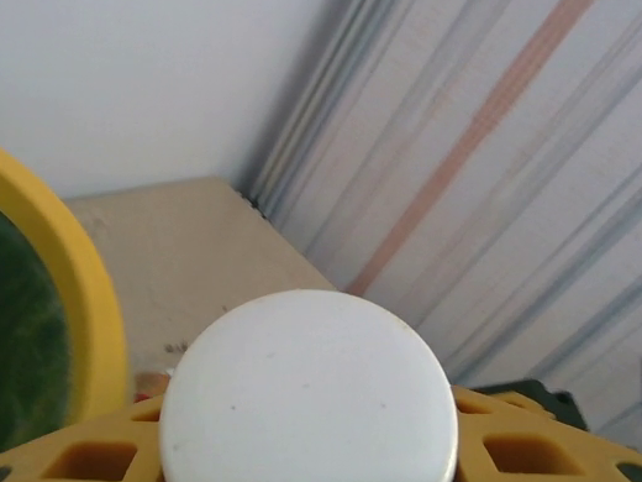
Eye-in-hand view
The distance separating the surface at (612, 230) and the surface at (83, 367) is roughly 0.672 m.
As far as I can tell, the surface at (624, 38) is 0.592 m from the camera.
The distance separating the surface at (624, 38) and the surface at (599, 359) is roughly 0.423 m.
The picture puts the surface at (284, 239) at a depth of 0.844 m.
